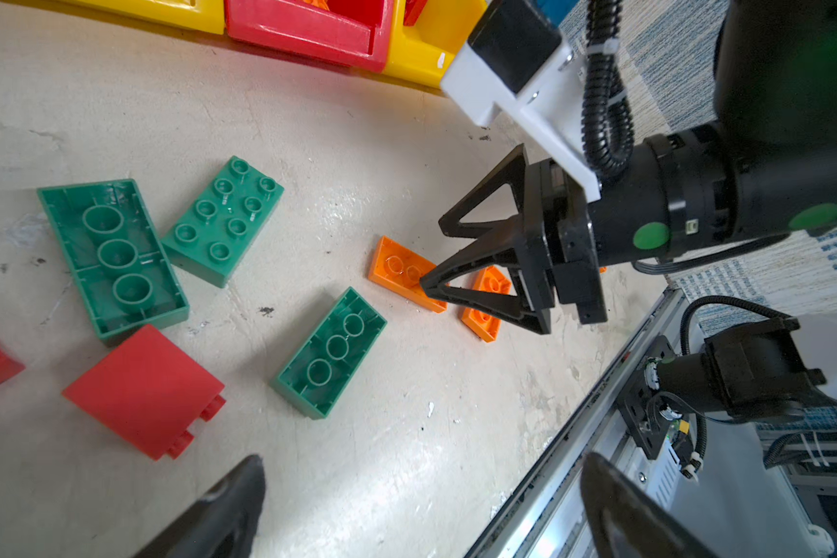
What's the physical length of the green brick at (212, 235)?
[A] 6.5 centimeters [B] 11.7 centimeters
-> A
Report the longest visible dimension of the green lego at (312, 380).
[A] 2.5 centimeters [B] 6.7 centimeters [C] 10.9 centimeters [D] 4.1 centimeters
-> B
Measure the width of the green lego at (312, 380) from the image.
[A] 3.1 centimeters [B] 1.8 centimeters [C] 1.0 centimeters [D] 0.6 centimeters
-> A
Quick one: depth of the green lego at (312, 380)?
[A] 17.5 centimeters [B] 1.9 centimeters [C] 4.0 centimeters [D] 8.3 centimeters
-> A
